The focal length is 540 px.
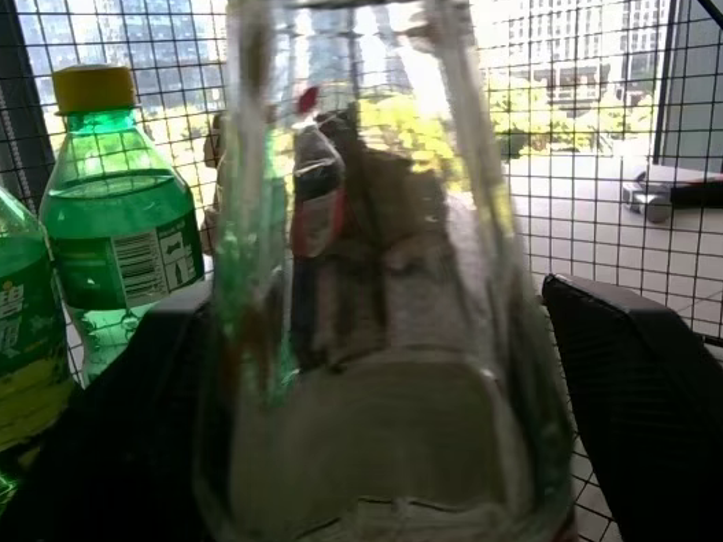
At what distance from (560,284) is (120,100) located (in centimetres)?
18.4

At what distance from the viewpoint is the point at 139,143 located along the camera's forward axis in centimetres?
21.2

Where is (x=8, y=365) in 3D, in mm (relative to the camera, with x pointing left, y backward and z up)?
(117, -175, -31)

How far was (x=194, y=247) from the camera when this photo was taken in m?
0.223

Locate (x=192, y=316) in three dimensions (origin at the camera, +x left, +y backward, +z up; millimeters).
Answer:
(23, -75, -6)

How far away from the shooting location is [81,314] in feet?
0.671

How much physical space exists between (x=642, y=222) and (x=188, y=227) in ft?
1.377

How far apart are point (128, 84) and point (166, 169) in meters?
0.036

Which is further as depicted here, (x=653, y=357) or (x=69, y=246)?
(x=69, y=246)

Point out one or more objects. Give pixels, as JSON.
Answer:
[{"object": "glass bottle", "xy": [361, 338]}]

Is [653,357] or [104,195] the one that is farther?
[104,195]

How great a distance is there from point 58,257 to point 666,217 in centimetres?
49.3

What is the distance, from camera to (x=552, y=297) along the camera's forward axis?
0.089 meters

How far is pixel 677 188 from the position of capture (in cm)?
52.0

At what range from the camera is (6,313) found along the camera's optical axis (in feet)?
0.568

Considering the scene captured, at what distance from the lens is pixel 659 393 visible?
0.067m

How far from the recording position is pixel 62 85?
0.649 ft
